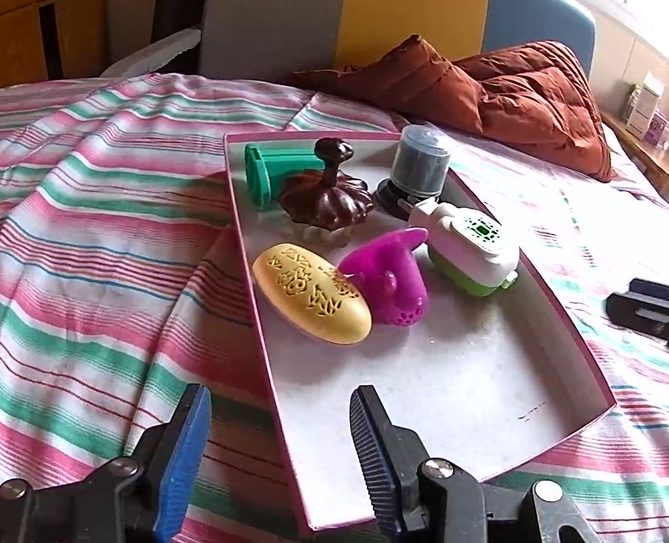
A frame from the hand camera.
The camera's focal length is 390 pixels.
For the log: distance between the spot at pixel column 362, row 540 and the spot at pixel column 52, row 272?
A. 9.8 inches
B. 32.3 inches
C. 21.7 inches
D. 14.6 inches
A. 9.8 inches
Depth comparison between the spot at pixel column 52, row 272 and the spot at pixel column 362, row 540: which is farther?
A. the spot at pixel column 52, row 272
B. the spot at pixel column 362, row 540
A. the spot at pixel column 52, row 272
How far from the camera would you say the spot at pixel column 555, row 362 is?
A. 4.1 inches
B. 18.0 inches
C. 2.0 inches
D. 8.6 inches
D. 8.6 inches
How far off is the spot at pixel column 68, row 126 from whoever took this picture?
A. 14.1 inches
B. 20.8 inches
A. 14.1 inches
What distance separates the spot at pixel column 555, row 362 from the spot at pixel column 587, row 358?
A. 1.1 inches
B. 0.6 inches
A. 1.1 inches
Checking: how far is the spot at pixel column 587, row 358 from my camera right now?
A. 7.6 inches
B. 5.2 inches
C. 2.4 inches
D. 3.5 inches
A. 7.6 inches
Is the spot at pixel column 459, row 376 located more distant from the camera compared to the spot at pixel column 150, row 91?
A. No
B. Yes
A. No
